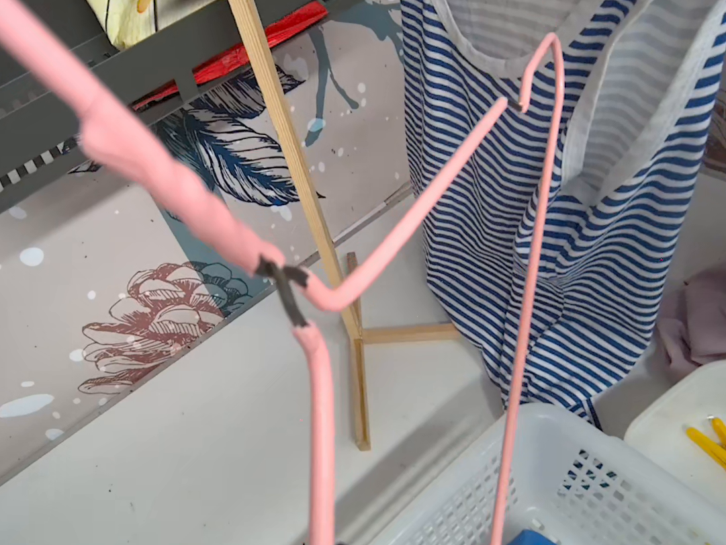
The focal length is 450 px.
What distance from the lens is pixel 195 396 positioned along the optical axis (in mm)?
559

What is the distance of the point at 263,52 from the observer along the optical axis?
0.332 metres

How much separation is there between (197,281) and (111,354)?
0.153 metres

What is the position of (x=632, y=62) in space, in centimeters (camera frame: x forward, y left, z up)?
(27.5, -14.2, 10.4)

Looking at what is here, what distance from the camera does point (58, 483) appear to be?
50.4 cm

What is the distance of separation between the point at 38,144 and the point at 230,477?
0.358m

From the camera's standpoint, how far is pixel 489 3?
365mm

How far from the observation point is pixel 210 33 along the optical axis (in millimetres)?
344

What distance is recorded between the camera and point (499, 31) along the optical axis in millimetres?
364

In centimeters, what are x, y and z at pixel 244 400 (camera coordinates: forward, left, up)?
(54.5, 15.0, -15.1)

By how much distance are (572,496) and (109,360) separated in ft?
1.861

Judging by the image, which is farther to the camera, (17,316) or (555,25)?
(17,316)

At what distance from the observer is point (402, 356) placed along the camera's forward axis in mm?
552

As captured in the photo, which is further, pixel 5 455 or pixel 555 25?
pixel 5 455

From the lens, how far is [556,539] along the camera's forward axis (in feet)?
1.308

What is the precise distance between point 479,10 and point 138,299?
0.499 meters

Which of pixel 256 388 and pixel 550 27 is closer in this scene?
pixel 550 27

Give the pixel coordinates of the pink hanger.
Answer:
(322, 421)
